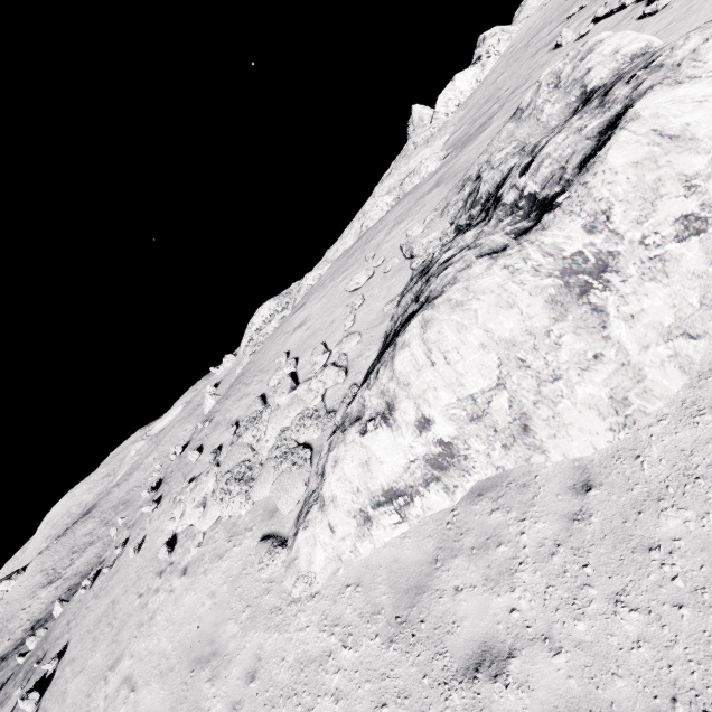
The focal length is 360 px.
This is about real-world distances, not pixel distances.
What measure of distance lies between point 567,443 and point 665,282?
2425 millimetres

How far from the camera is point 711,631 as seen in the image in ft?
10.0

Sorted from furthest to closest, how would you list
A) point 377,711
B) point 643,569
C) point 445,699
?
point 377,711, point 445,699, point 643,569

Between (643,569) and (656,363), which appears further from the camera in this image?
(656,363)

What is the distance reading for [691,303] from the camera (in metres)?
4.63

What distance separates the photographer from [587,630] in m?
3.57

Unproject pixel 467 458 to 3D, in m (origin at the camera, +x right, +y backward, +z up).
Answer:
(1.70, -5.46, -1.56)

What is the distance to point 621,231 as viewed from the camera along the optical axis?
15.8 feet

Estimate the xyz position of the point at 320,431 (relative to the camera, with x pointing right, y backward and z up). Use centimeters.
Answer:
(-87, -884, -187)

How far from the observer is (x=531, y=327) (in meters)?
4.99

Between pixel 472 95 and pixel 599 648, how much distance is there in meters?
29.2

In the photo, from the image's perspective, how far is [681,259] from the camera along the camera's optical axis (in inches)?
182

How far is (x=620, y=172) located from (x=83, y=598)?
20167mm

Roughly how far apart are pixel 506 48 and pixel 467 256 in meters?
29.2

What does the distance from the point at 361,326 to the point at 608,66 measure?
8.93 meters

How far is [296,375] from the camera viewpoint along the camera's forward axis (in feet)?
39.8

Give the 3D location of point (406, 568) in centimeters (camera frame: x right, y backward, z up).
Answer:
(74, -523, -310)

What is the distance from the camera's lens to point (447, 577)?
4.79 metres

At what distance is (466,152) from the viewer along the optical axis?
1491 centimetres

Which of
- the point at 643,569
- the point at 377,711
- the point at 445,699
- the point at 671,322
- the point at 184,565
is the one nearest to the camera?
the point at 643,569

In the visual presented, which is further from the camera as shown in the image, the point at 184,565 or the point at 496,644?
the point at 184,565

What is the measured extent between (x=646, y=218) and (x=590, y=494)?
3610mm

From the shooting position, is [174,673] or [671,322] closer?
[671,322]
